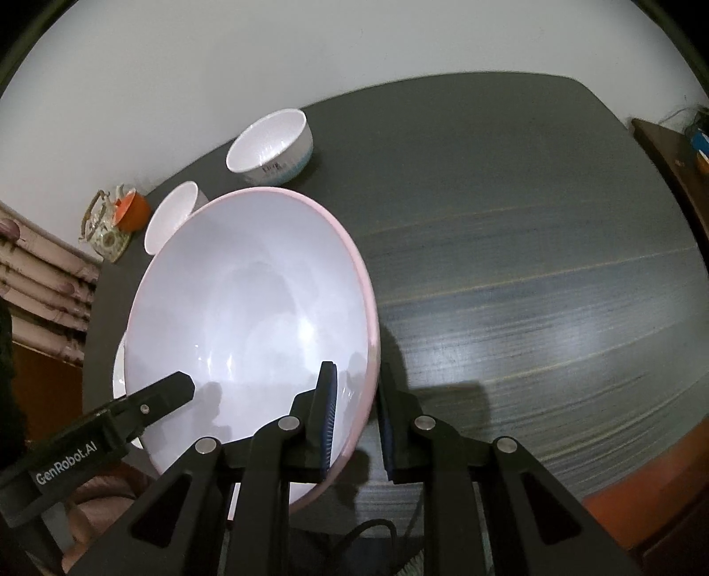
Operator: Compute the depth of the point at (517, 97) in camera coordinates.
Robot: 26.6 centimeters
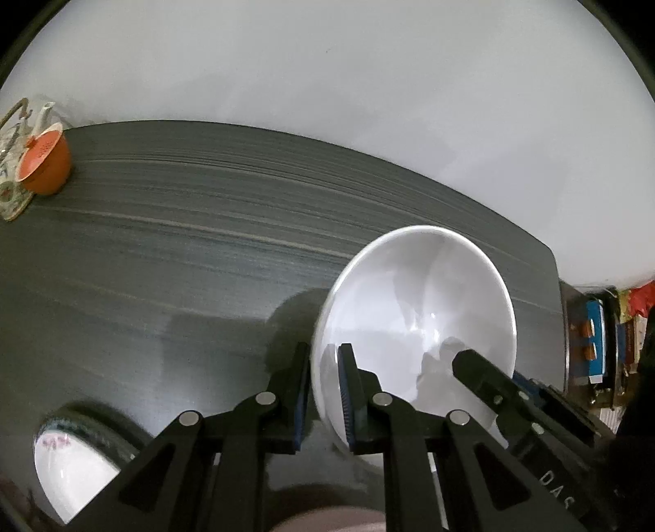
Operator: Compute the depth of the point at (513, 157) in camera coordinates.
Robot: 23.6 centimeters
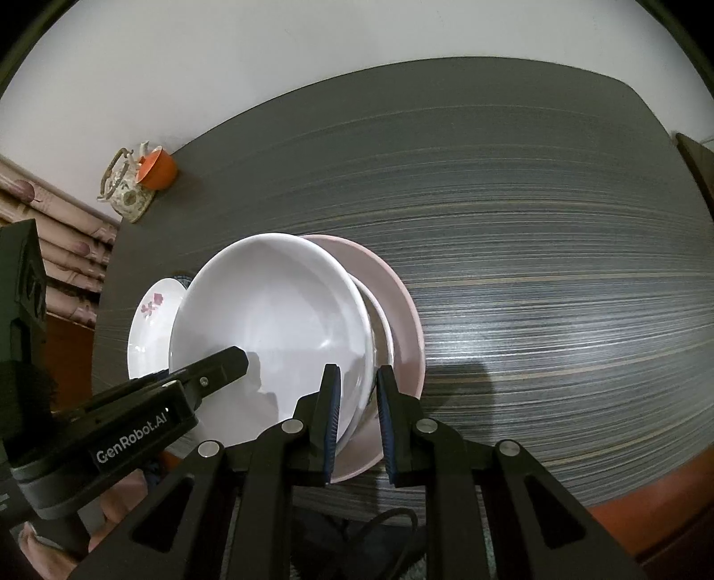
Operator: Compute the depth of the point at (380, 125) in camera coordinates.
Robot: 27.3 centimeters
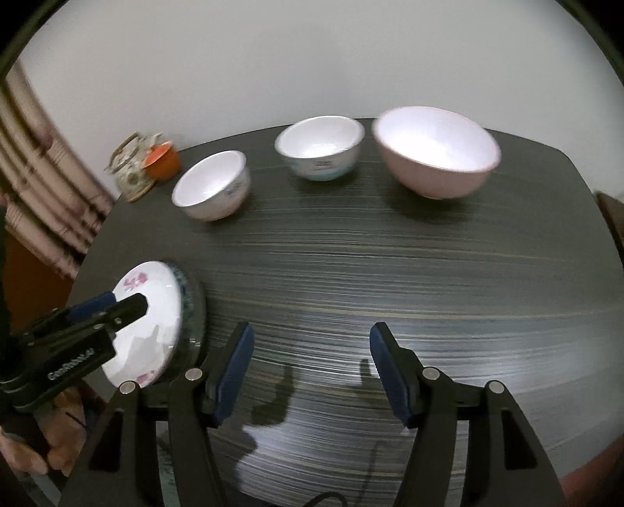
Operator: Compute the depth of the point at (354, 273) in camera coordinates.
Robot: 24.1 centimeters
